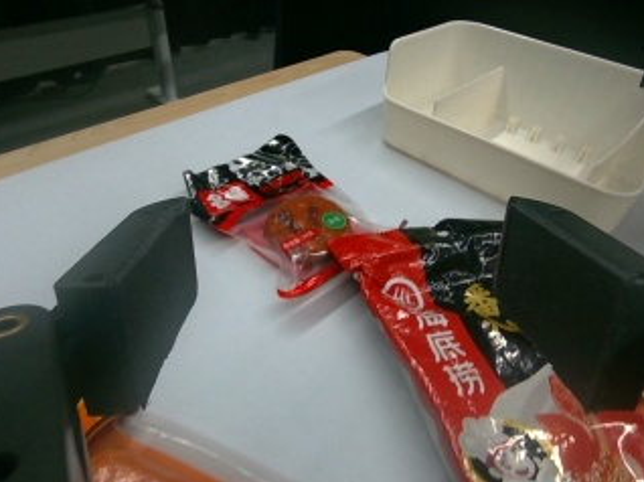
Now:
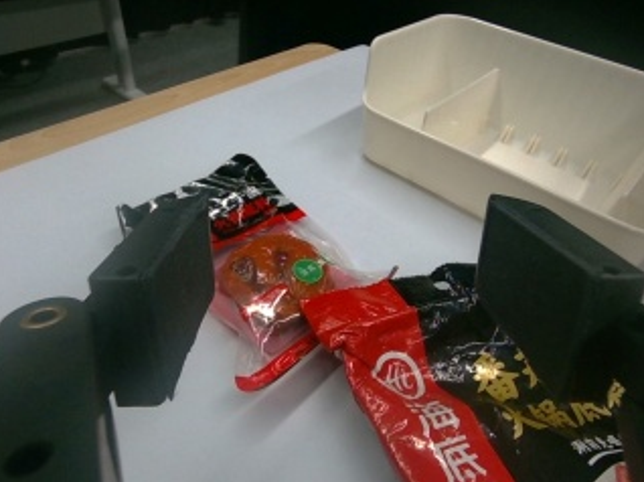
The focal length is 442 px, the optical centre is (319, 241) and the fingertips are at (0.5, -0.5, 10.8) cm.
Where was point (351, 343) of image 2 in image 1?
[366, 269]
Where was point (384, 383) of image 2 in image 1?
[391, 298]
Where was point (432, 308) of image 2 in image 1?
[432, 249]
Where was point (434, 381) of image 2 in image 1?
[432, 300]
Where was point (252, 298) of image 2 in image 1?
[289, 237]
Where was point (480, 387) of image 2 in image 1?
[469, 307]
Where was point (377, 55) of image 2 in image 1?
[396, 55]
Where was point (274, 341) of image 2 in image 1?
[307, 268]
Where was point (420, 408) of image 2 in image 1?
[418, 313]
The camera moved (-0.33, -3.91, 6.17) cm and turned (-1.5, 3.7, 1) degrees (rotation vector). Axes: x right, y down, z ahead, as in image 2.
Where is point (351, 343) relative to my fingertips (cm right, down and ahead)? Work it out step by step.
Match in image 1: (366, 269)
Lens distortion: small
Without the rotation = (366, 269) rotated by (1.5, -3.7, -1) degrees = (338, 257)
Shift in y = 257 - 343 = -86 px
Pixels from centre = 257 - 241 = 16 px
Depth = (focal length * move down - pixels from centre * move ahead) / shift = (442 * (-3.91) - 16 * 6.17) / (-86) = (-1728.22 - 98.72) / (-86) = -1826.94 / (-86) = 21.2 cm
Right of the camera = (x - centre x) * depth / focal length = (351 - 319) * 21.2 / 442 = 1.5 cm
Down from the camera = (y - centre y) * depth / focal length = (343 - 241) * 21.2 / 442 = 4.9 cm
Offset = (right, down, depth) - fingertips = (1.5, 4.9, 21.2) - (0.5, -0.5, 10.8) = (1.0, 5.4, 10.4) cm
Would closing now pinch that exact spot? no
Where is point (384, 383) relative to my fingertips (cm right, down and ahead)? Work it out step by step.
Match in image 1: (391, 298)
Lens distortion: small
Without the rotation = (391, 298) rotated by (1.5, -3.7, -1) degrees = (363, 285)
Shift in y = 285 - 383 = -98 px
Pixels from centre = 285 - 241 = 44 px
Depth = (focal length * move down - pixels from centre * move ahead) / shift = (442 * (-3.91) - 44 * 6.17) / (-98) = (-1728.22 - 271.48) / (-98) = -1999.7 / (-98) = 20.4 cm
Right of the camera = (x - centre x) * depth / focal length = (384 - 319) * 20.4 / 442 = 3.0 cm
Down from the camera = (y - centre y) * depth / focal length = (383 - 241) * 20.4 / 442 = 6.6 cm
Offset = (right, down, depth) - fingertips = (3.0, 6.6, 20.4) - (0.5, -0.5, 10.8) = (2.5, 7.1, 9.6) cm
Would closing now pinch that exact spot? no
